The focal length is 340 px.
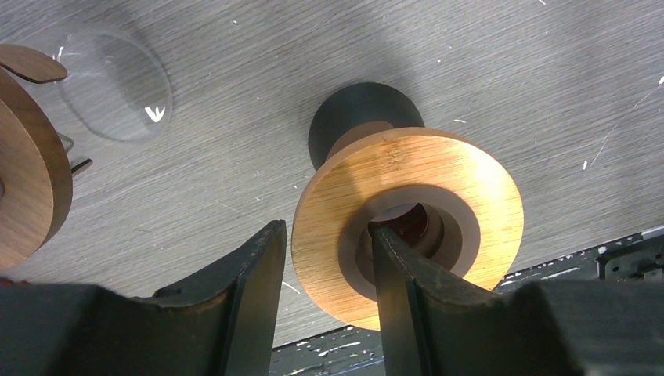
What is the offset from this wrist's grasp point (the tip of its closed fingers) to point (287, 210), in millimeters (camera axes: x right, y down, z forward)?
(-36, 0, 149)

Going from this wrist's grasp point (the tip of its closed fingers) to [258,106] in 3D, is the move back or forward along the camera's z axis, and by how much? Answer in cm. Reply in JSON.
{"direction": "forward", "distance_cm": 10.7}

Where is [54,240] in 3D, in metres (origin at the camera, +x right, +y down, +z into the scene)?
(-0.250, 0.045, 0.301)

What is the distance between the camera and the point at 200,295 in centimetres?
6.8

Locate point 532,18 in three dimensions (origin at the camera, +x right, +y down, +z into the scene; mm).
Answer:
(143, -122, 238)

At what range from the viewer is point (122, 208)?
0.952 feet

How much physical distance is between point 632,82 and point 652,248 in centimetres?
17.4

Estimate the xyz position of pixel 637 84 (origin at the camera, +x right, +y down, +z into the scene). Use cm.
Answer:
(24.0, -8.2, 26.2)

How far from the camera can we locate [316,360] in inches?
15.20

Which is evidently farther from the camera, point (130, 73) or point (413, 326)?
point (130, 73)

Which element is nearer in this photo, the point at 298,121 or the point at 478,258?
the point at 478,258

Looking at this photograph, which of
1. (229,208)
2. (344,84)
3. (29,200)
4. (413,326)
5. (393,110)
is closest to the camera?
(413,326)

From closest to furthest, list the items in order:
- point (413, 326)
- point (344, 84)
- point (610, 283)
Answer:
point (610, 283) → point (413, 326) → point (344, 84)

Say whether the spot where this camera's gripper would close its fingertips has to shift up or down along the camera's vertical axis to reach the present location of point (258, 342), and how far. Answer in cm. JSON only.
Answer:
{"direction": "down", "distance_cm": 2.6}

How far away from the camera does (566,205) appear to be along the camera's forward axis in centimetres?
30.9

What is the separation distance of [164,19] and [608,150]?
365 millimetres

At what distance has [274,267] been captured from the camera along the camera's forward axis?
12.1cm

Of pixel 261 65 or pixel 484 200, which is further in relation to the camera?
pixel 261 65

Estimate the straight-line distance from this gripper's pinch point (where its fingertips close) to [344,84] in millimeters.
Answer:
142

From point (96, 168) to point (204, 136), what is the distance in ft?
0.312

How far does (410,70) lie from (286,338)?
29.9 cm

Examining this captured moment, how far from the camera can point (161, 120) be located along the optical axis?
0.846ft

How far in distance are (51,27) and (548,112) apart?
0.369 m

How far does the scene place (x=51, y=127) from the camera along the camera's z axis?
125mm

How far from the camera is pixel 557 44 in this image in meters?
0.246

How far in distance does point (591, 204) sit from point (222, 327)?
1.178ft

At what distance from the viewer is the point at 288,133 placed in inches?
10.52
